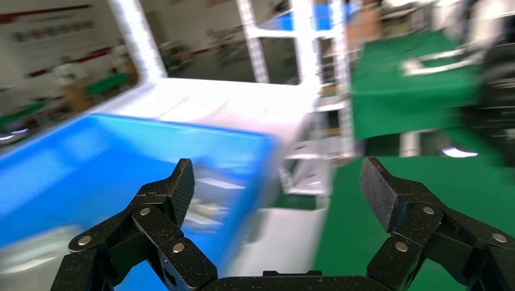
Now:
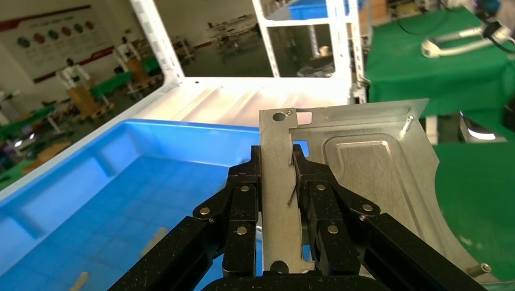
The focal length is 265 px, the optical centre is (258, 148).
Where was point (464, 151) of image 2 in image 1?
[429, 163]
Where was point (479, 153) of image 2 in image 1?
[440, 166]
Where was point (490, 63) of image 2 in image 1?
[463, 84]
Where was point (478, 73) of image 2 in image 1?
[452, 92]
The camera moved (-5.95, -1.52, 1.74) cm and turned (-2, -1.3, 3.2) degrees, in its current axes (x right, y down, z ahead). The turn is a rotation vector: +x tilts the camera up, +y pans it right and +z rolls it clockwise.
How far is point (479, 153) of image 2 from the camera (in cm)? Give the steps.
Same point in image 1: (440, 166)
Lens distortion: small
Without the rotation = (440, 166) rotated by (2, 1.3, -3.2) degrees = (449, 146)
Shift in x = 449 − 479 = -30 px
Pixels from centre = 449 − 258 = 191 px
Depth = (focal length × move right − pixels from centre × move ahead) / shift = (265 × (-5.95) − 191 × 1.74) / (-30) = (-1576.75 − 332.34) / (-30) = -1909.09 / (-30) = 63.6 cm
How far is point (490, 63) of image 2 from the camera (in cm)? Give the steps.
Same point in image 1: (463, 84)
Lens distortion: small
Without the rotation = (463, 84) rotated by (2, 1.3, -3.2) degrees = (471, 61)
Shift in x = 471 − 490 = -19 px
Pixels from centre = 471 − 258 = 213 px
Depth = (focal length × move right − pixels from centre × move ahead) / shift = (265 × (-5.95) − 213 × 1.74) / (-19) = (-1576.75 − 370.62) / (-19) = -1947.37 / (-19) = 102.5 cm
